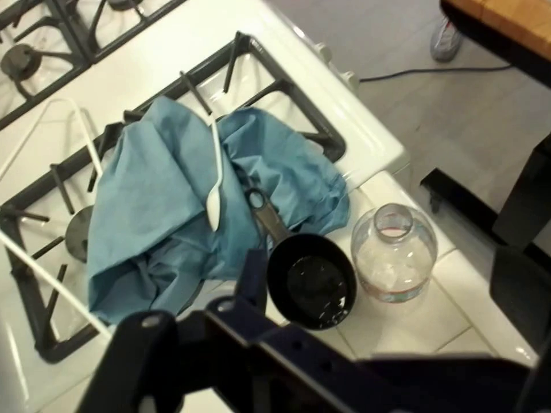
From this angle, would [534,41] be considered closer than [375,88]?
Yes

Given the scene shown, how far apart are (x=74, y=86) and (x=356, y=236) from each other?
594 mm

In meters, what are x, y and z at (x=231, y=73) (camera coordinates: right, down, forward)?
(-0.062, -0.187, 0.597)

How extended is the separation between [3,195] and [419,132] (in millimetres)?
1303

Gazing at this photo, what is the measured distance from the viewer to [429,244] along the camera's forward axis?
29.1cm

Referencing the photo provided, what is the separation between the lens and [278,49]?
60.9 cm

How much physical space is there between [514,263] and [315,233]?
0.331 meters

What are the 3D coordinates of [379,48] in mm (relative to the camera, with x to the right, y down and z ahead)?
(431, -653, 1718)

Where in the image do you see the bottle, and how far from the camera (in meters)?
(395, 258), 0.282 meters

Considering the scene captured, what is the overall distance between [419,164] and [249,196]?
115.2 centimetres

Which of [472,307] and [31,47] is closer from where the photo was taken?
[472,307]

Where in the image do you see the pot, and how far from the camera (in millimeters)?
[311, 280], 461 millimeters

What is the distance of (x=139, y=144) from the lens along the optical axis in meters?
0.478

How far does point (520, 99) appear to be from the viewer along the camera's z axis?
1.453 m

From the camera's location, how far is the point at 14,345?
55.2 centimetres

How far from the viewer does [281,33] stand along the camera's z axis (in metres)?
0.618

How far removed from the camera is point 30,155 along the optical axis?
0.674 meters

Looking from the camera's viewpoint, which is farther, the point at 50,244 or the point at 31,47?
the point at 31,47

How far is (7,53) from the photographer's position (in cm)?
77.8
